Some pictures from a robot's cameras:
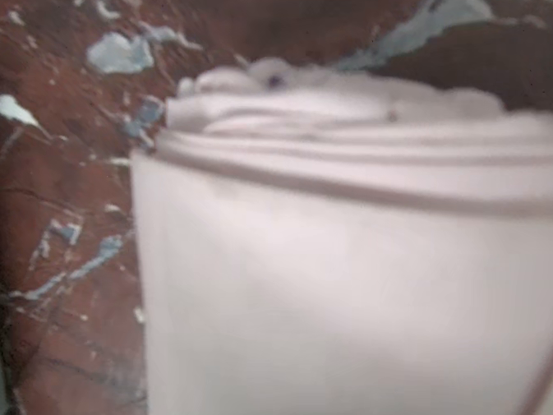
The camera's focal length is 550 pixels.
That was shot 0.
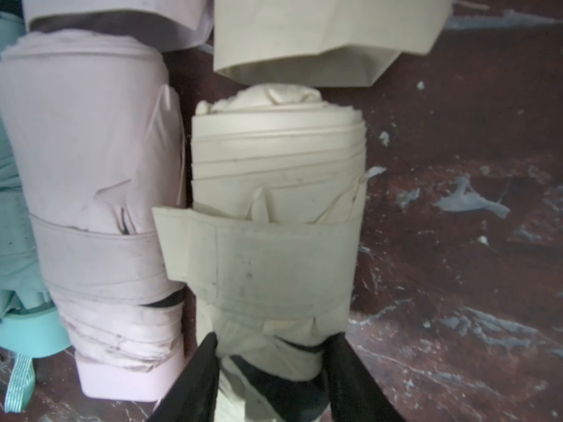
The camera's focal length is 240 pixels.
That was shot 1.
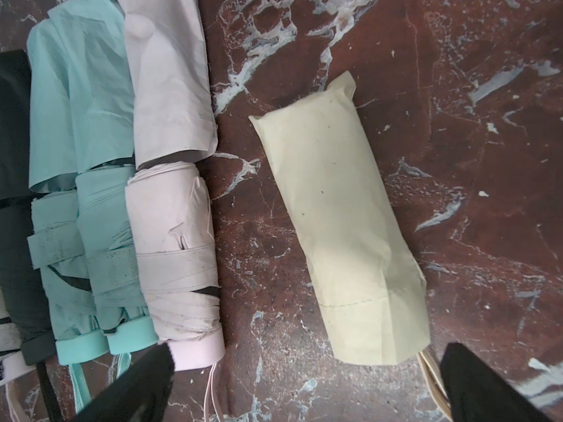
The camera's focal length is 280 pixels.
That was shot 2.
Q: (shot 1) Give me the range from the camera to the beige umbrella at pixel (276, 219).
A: 7.1 cm.
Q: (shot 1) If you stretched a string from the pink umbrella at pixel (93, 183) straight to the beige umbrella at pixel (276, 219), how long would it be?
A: 7.0 cm.
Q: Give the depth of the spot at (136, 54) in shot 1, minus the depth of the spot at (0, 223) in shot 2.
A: -24.5 cm.
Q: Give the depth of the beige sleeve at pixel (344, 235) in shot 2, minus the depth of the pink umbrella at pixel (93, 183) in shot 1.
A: 8.0 cm.
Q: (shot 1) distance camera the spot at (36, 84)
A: 7.7 cm.
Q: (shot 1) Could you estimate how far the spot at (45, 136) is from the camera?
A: 8.1 cm.
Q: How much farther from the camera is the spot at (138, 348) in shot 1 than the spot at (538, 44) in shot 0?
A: 2.0 cm.
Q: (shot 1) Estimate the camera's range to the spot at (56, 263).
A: 9.7 cm.
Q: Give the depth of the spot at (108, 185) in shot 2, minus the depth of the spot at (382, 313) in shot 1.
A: 14.9 cm.
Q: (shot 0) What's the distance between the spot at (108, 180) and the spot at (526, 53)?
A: 8.0 cm.
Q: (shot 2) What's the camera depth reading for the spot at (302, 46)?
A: 22.1 cm.
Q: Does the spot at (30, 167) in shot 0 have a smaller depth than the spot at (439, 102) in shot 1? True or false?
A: False.
